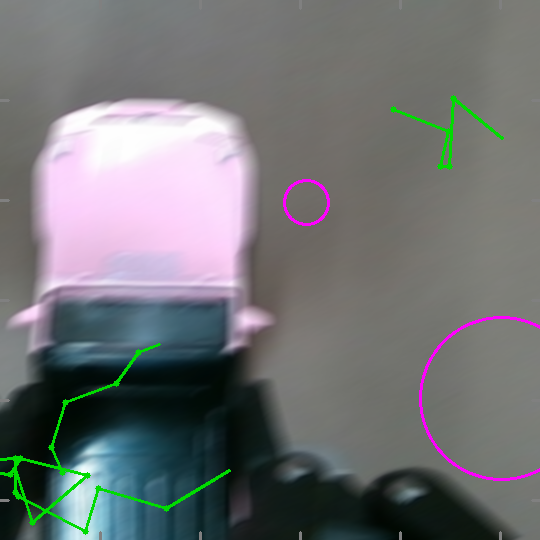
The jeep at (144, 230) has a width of 4.9 cm.
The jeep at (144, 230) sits 14.4 cm from the camera.
